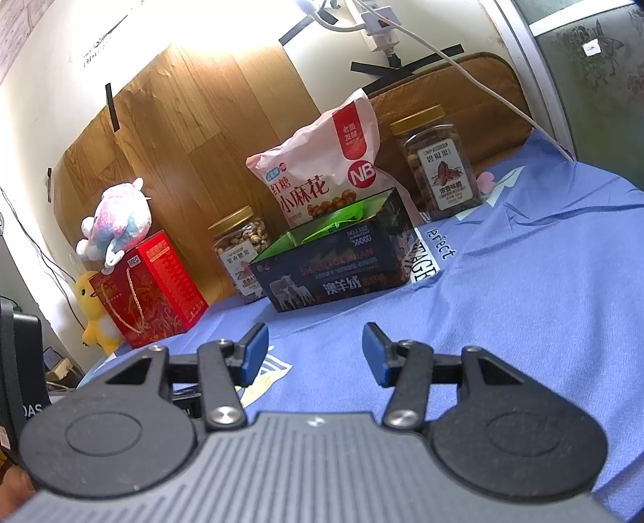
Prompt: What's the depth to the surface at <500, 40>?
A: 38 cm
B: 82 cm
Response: A

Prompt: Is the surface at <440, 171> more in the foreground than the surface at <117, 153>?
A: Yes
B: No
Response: A

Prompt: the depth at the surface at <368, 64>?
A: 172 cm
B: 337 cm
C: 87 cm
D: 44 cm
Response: D

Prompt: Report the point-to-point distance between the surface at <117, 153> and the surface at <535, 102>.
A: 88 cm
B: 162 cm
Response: A

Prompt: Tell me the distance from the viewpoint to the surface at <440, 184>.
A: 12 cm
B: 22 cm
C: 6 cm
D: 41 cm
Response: D

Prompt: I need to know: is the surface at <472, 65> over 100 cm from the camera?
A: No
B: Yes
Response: A

